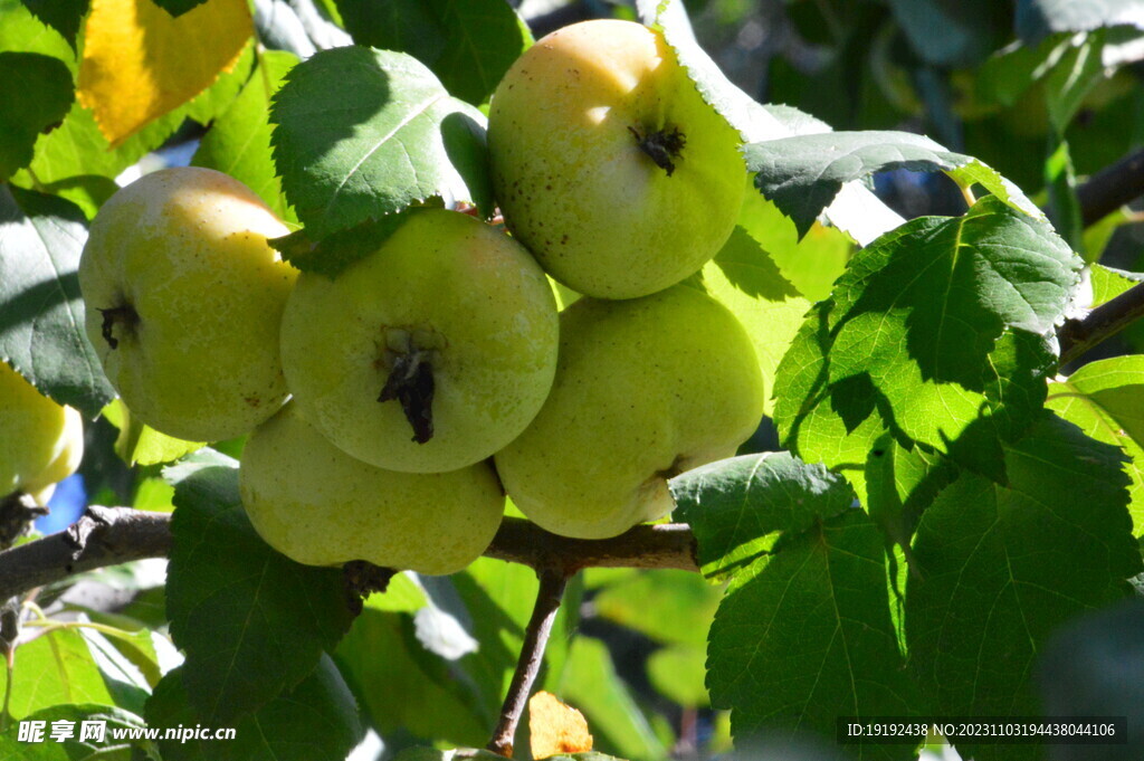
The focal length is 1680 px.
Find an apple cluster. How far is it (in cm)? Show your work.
Pixel: (455, 327)
Opposite edges: (130, 406), (724, 240)
Span in the image = √((724 − 130)² + (406 − 240)²) = 617 px
True span ≈ 13.9 cm
Depth = focal length × true span ÷ span in the image = 1680 × 13.9 ÷ 617 = 37.8 cm
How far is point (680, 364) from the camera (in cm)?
39.1
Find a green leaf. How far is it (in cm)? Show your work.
Pixel: (934, 335)
Opposite edges: (782, 431), (1068, 250)
Span in the image = √((1068 − 782)² + (431 − 250)²) = 338 px
True span ≈ 7.2 cm
Depth = focal length × true span ÷ span in the image = 1680 × 7.2 ÷ 338 = 35.8 cm
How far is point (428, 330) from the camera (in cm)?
35.2
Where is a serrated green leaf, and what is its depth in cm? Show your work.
Pixel: (858, 159)
Opposite edges: (749, 167), (1039, 209)
Span in the image = √((1039 − 749)² + (209 − 167)²) = 293 px
True span ≈ 5.9 cm
Depth = focal length × true span ÷ span in the image = 1680 × 5.9 ÷ 293 = 33.8 cm
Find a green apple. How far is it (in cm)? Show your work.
Pixel: (612, 161)
Opposite edges: (549, 36), (674, 283)
Span in the image = √((674 − 549)² + (283 − 36)²) = 277 px
True span ≈ 6.2 cm
Depth = focal length × true span ÷ span in the image = 1680 × 6.2 ÷ 277 = 37.6 cm
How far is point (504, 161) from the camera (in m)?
0.375
